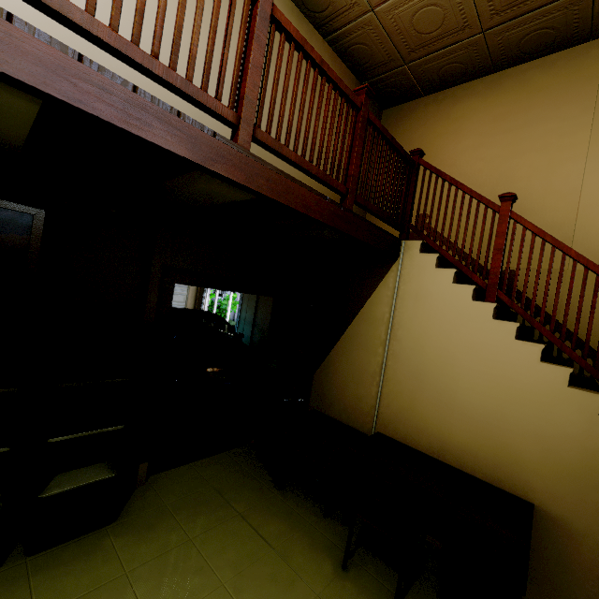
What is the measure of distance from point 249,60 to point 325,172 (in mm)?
883

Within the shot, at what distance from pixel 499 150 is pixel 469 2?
1.74 metres

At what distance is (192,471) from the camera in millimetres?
3457

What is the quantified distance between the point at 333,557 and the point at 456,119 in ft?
19.1

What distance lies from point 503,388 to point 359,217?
2000 millimetres

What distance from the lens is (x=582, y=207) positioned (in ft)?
11.6

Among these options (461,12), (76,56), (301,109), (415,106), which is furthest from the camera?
(415,106)

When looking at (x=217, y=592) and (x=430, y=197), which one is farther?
(x=430, y=197)

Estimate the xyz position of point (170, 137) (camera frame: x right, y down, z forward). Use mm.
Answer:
(-637, -803, 1481)

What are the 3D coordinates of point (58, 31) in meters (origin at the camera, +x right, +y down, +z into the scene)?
(-1.79, -2.00, 2.23)

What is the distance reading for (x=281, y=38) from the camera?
194cm

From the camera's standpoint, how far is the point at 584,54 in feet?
12.1

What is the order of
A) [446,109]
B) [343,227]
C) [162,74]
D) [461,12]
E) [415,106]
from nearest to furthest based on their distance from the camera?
[162,74] → [343,227] → [461,12] → [446,109] → [415,106]

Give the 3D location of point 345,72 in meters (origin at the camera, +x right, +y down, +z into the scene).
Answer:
(0.72, -3.52, 4.64)

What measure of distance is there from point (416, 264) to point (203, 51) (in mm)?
3112

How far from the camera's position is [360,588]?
92.5 inches

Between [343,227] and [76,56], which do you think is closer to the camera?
[76,56]

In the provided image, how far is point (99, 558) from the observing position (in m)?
2.26

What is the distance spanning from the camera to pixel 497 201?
4.14m

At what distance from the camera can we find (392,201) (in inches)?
127

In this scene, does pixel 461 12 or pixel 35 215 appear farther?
pixel 461 12

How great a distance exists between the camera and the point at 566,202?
365 cm

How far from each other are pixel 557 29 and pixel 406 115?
203 cm
